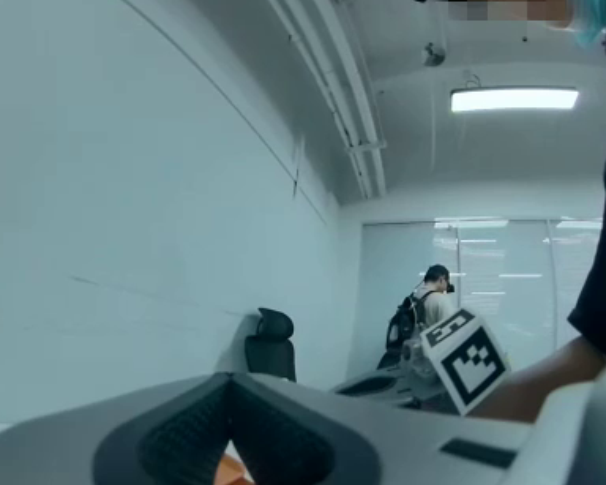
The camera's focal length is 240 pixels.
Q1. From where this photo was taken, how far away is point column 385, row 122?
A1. Looks like 3.023 m.

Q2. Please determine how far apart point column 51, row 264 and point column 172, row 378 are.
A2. Just about 0.628 m.

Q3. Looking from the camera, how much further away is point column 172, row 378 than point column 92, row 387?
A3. Roughly 0.296 m.

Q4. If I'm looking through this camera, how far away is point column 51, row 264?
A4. Somewhere near 0.402 m.

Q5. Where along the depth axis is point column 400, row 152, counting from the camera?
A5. 3.141 m from the camera.

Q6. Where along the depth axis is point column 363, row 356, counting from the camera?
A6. 2.448 m, roughly.

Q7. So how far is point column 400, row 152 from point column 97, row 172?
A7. My estimate is 3.368 m.

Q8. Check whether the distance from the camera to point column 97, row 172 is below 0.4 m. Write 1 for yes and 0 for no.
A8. 0

